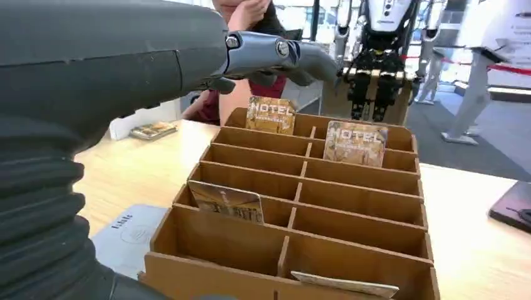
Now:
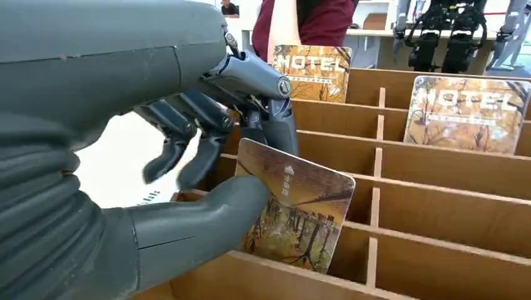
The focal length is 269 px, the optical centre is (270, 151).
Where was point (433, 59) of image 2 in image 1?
[366, 94]
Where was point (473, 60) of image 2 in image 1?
[398, 97]
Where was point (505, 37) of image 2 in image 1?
[419, 80]
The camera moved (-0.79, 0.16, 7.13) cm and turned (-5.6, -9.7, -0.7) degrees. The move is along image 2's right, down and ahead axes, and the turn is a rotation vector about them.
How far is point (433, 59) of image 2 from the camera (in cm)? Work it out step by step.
In image 1: (366, 94)
Lens distortion: small
With the camera's turn undone = (366, 94) rotated by (5.6, 9.7, 0.7) degrees = (426, 61)
Shift in x = 426 − 433 = -7 px, too small to triangulate
Estimated depth ≈ 174.9 cm
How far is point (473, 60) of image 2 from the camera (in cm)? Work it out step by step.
In image 1: (398, 97)
Lens distortion: small
With the camera's turn undone = (398, 97) rotated by (5.6, 9.7, 0.7) degrees = (465, 64)
Shift in x = 465 − 473 = -8 px, too small to triangulate
Estimated depth ≈ 174.2 cm
